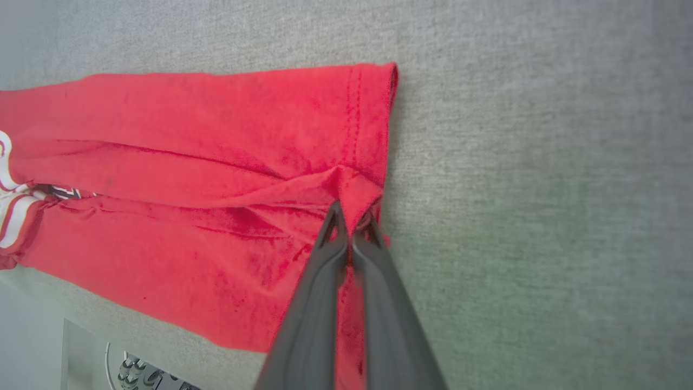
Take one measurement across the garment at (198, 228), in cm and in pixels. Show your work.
Actual size ≈ 14.5 cm
Edges: (198, 73), (198, 335)
Size in pixels = 335 − 73 = 262 px
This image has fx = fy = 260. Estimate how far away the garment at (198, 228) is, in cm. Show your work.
Depth = focal length × actual size ÷ size in pixels = 260 × 14.5 ÷ 262 = 14.4 cm
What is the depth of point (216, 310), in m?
0.14
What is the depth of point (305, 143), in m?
0.12
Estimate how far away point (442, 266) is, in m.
0.10
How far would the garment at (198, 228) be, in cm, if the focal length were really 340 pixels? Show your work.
Depth = focal length × actual size ÷ size in pixels = 340 × 14.5 ÷ 262 = 18.8 cm
